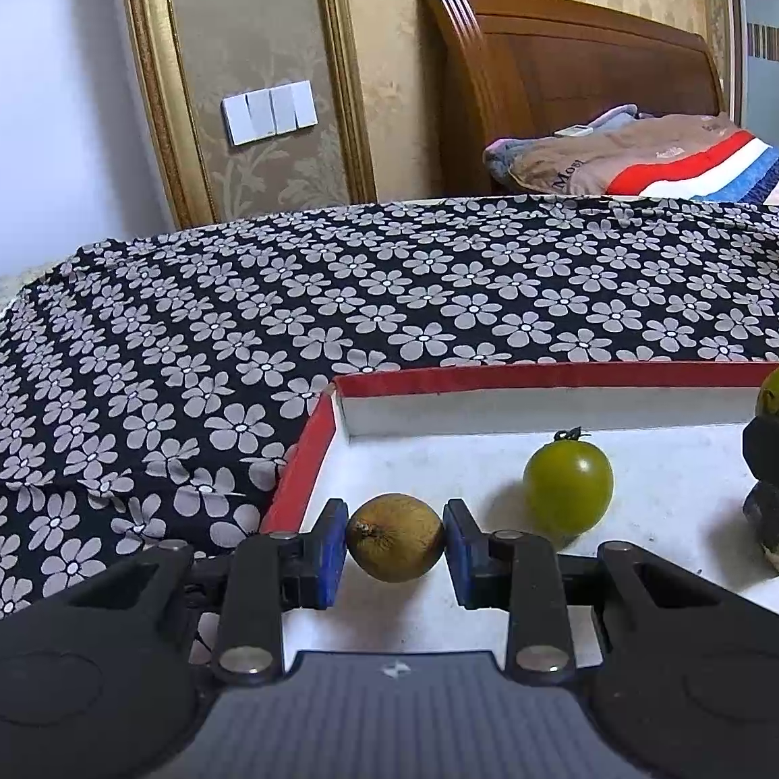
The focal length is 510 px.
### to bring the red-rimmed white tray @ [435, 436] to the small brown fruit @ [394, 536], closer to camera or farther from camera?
closer

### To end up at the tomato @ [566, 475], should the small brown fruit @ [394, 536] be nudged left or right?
right

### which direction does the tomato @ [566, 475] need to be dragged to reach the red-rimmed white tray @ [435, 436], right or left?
left

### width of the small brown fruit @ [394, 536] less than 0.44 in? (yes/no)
No

